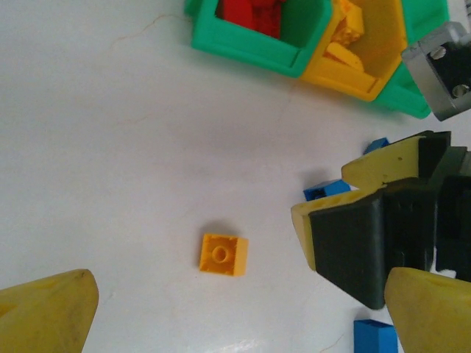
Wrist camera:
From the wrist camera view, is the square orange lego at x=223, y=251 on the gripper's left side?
Yep.
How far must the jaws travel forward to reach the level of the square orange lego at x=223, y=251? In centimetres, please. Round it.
~12 cm.
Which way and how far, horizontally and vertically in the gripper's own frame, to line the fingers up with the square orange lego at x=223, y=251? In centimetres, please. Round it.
1 cm left / 9 cm down.
